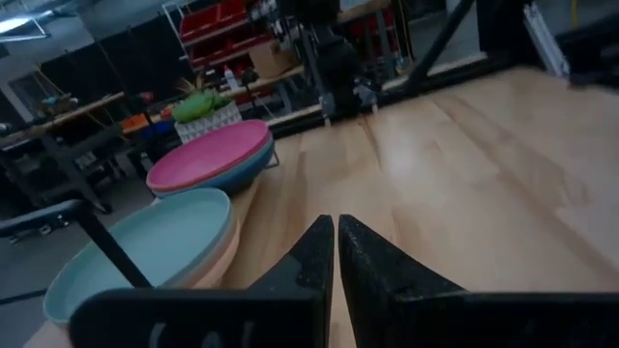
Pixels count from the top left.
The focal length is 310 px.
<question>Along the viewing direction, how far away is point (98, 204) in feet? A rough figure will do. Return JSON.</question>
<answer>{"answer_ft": 10}</answer>
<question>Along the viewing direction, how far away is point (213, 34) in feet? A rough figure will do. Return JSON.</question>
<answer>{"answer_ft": 11}</answer>
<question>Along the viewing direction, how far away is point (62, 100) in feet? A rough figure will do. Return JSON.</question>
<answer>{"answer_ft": 11}</answer>
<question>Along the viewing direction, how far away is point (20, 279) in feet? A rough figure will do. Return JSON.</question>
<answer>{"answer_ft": 8}</answer>
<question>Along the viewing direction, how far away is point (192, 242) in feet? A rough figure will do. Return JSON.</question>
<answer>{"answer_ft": 1}</answer>
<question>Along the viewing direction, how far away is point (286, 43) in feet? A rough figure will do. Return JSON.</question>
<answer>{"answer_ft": 8}</answer>
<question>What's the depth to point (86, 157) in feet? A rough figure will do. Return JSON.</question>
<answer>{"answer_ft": 11}</answer>
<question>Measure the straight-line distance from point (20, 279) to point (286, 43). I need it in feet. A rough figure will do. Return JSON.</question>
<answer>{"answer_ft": 9}</answer>
